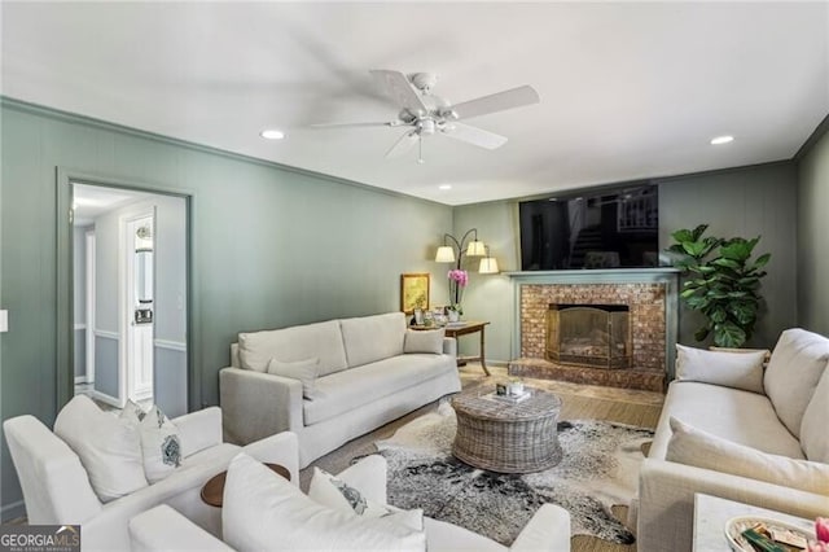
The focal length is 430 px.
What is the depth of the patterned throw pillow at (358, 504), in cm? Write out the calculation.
Edge pixels: (310, 482), (422, 529)
Real size: about 36.5 cm
Size in pixels = sqrt((422 - 310)^2 + (529 - 482)^2) = 121 px
Depth = focal length * real size / size in pixels = 430 * 36.5 / 121 = 129.7 cm
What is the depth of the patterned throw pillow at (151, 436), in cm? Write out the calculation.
Edge pixels: (129, 400), (163, 479)
Real size: about 36.8 cm
Size in pixels = sqrt((163 - 129)^2 + (479 - 400)^2) = 86 px
Depth = focal length * real size / size in pixels = 430 * 36.8 / 86 = 184.0 cm
